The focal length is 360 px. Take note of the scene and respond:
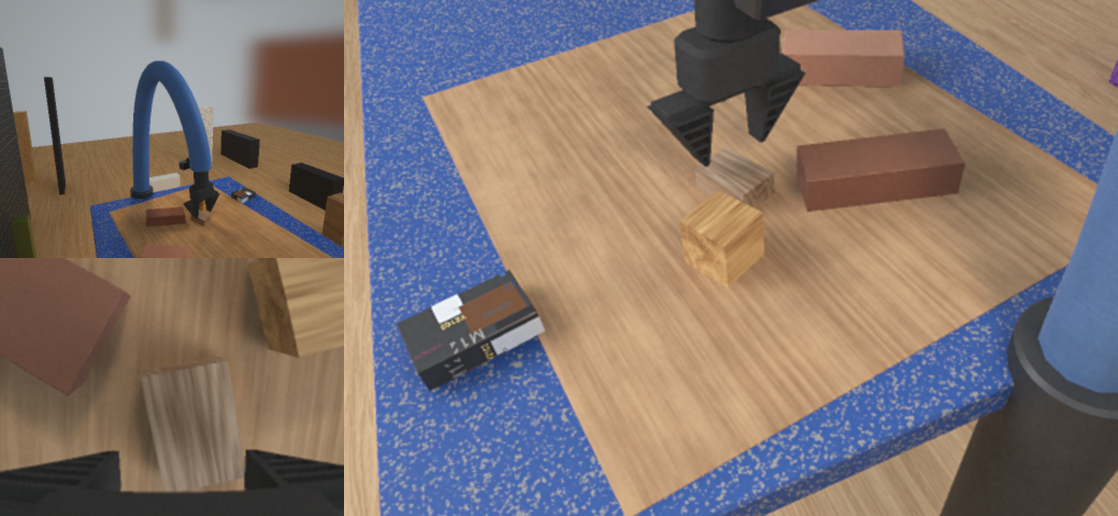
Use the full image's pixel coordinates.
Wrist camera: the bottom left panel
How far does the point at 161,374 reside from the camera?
0.481ft

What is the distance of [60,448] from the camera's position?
174 millimetres

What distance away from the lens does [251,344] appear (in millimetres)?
167

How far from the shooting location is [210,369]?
14.7cm

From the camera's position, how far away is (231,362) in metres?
0.168

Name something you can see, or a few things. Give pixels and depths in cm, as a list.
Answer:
- block [193, 423]: 15.1 cm

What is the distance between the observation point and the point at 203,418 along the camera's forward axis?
0.150 m
